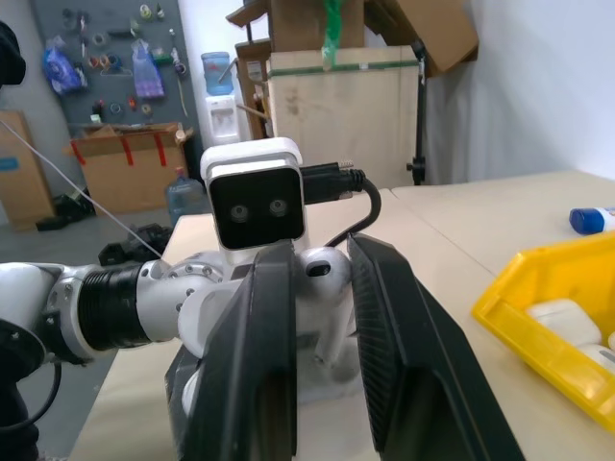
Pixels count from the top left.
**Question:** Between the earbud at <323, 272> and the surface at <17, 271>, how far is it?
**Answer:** 24.7 centimeters

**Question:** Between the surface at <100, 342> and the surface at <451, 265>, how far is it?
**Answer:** 38.6 centimeters

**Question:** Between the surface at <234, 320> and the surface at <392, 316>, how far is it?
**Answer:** 2.7 centimeters

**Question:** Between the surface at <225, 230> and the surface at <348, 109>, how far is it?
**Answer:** 92.7 centimeters

